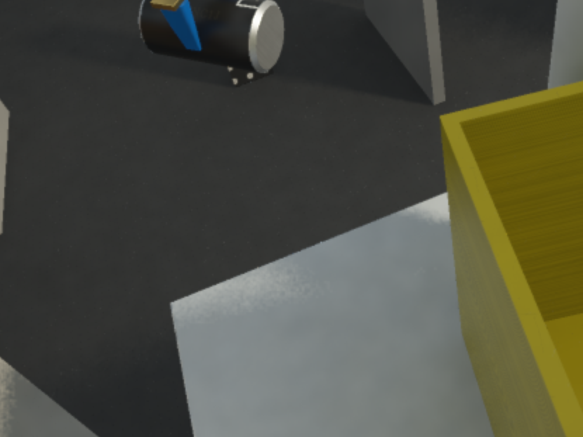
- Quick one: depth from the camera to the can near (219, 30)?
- The can near (219, 30) sits about 0.56 m away.
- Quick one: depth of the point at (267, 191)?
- The point at (267, 191) sits about 1.48 m away.
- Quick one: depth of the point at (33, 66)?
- The point at (33, 66) sits about 2.12 m away.
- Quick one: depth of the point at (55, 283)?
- The point at (55, 283) sits about 1.46 m away.
